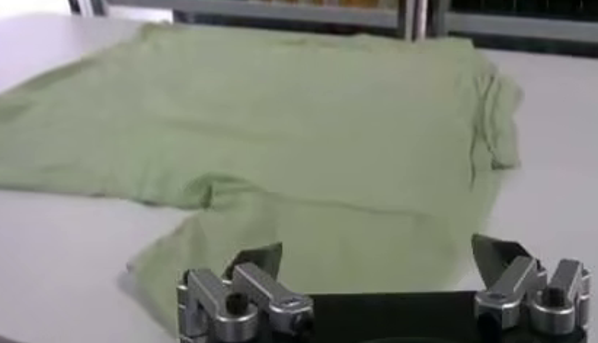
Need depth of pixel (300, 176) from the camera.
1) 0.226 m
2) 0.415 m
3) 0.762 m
2
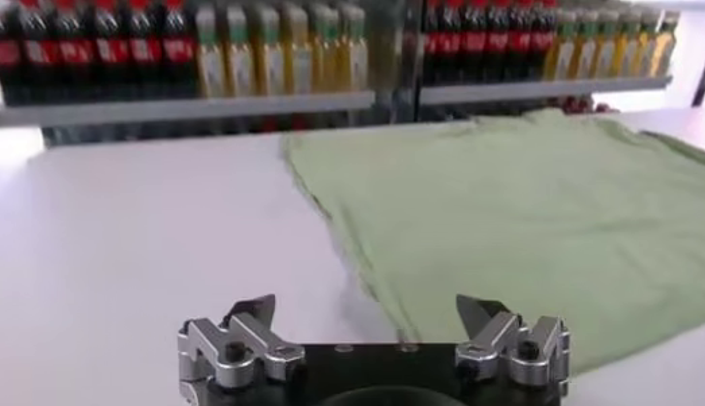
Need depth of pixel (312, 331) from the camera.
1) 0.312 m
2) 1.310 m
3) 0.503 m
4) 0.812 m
1
